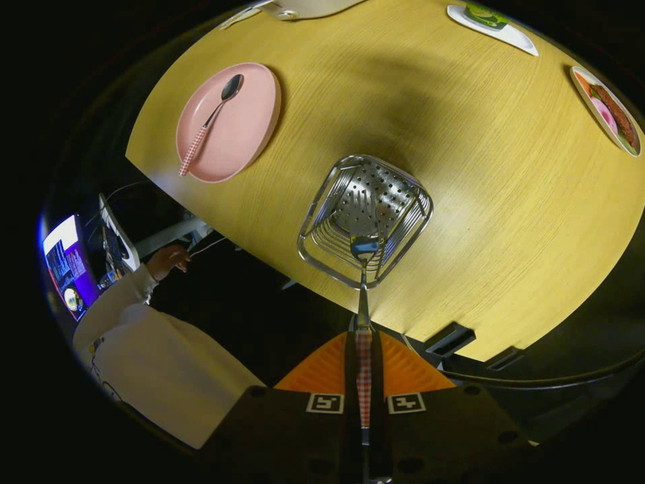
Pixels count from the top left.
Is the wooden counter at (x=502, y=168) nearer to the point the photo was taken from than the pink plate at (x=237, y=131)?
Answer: yes
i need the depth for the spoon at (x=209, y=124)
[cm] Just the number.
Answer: 26.0
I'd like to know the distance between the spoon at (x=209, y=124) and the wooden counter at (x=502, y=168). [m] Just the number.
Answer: 0.400
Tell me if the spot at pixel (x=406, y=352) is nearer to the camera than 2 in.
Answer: no
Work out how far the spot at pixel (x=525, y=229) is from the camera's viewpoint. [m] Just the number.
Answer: 0.183
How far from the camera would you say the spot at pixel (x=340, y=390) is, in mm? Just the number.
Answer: 73
